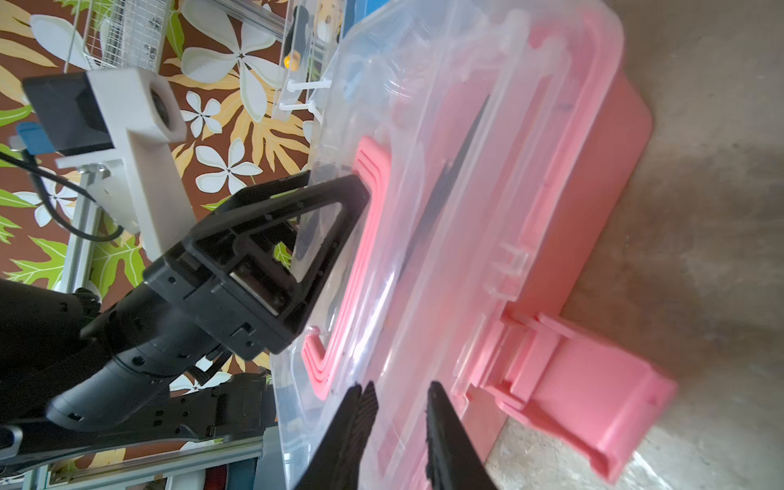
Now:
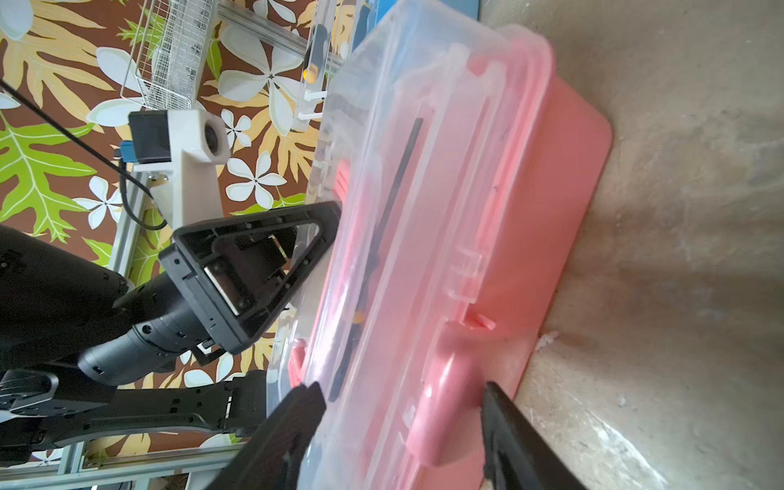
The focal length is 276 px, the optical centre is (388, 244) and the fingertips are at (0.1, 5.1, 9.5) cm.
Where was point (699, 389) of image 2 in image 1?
[705, 406]
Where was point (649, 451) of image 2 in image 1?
[656, 461]
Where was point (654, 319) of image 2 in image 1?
[662, 339]
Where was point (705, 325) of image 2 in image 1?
[711, 348]
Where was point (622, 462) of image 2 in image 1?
[629, 469]
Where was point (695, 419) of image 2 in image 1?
[700, 433]
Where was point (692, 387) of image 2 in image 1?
[698, 404]
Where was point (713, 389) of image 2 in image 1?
[718, 407]
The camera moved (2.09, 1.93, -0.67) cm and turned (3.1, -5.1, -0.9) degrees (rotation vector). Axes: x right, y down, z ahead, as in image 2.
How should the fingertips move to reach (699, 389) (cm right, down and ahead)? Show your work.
Same point in image 1: (705, 406)
Lens distortion: small
With the camera's turn undone = (705, 406) rotated by (-3.1, 5.1, 0.9) degrees = (780, 454)
Shift in x = 780 − 699 = 81 px
Pixels from centre = 780 − 388 = 392 px
Depth = (focal length × move right − pixels from centre × move ahead) / shift = (276 × 2.09 − 392 × (-0.67)) / 81 = (576.84 − (-262.64)) / 81 = 839.48 / 81 = 10.4 cm
Right of the camera ≈ 11.8 cm
Down from the camera ≈ 5.1 cm
From the fingertips = (right, down, depth) − fingertips = (11.8, 5.1, 10.4) − (0.1, 5.1, 9.5) = (11.7, 0.0, 0.9) cm
Between the fingers? no
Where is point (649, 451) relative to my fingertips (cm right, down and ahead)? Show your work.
Same point in image 1: (656, 461)
Lens distortion: small
With the camera's turn undone = (656, 461) rotated by (-3.1, 5.1, 0.9) degrees = (720, 516)
Shift in x = 720 − 649 = 71 px
Pixels from centre = 720 − 388 = 332 px
Depth = (focal length × move right − pixels from centre × move ahead) / shift = (276 × 2.09 − 332 × (-0.67)) / 71 = (576.84 − (-222.44)) / 71 = 799.28 / 71 = 11.3 cm
Right of the camera ≈ 10.8 cm
Down from the camera ≈ 7.9 cm
From the fingertips = (right, down, depth) − fingertips = (10.8, 7.9, 11.3) − (0.1, 5.1, 9.5) = (10.7, 2.8, 1.8) cm
Between the fingers? no
